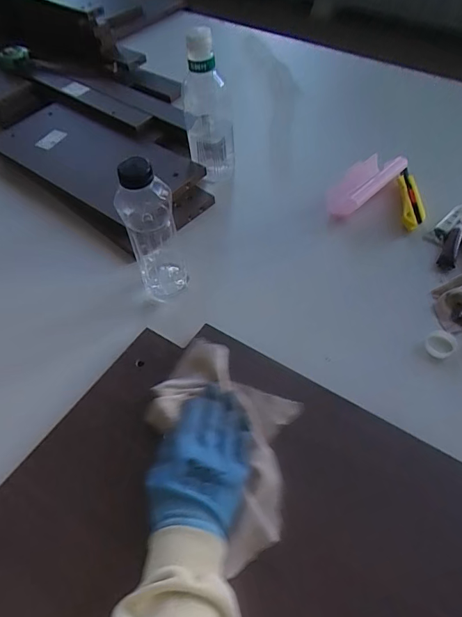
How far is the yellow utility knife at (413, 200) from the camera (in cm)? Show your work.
Edges: (406, 169), (413, 230)
Physical size across the line of sight: about 10.6 cm
Apparent size = sqrt((413 - 406)^2 + (230 - 169)^2) = 61 px
Focal length: about 420 px
Depth = focal length * physical size / apparent size = 420 * 10.6 / 61 = 73.0 cm
